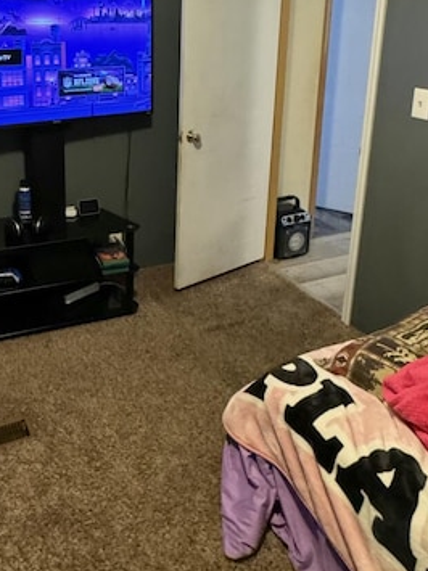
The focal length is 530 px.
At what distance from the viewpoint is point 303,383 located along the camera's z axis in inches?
69.4

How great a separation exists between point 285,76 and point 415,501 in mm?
2538

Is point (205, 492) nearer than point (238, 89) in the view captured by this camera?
Yes

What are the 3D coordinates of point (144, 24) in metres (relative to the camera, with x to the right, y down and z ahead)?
(-0.36, -1.39, 2.58)

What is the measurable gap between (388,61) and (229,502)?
193cm

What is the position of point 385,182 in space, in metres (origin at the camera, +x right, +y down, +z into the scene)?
(0.81, -0.53, 2.66)

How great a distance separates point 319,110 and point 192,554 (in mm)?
2784

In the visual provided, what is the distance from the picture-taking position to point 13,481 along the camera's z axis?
6.54ft

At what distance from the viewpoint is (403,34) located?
7.67ft

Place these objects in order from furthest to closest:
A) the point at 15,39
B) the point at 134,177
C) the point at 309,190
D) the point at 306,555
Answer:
the point at 309,190
the point at 134,177
the point at 15,39
the point at 306,555

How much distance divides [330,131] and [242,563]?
333 cm

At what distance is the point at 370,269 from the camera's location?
288cm

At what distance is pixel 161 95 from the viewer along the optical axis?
9.87 feet

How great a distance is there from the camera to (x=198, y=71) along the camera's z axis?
267 centimetres

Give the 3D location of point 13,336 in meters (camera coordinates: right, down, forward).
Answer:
(-0.99, 0.23, 2.65)

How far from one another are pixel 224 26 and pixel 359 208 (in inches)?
46.4

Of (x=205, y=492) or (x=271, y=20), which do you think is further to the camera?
(x=271, y=20)

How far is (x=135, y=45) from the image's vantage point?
8.57 feet

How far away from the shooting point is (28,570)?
69.2 inches

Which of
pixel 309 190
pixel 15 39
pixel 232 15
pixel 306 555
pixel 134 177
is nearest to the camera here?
pixel 306 555

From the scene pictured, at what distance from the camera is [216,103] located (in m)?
2.84

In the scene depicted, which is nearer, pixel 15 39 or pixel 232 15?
pixel 15 39

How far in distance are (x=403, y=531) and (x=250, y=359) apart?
1.31 metres
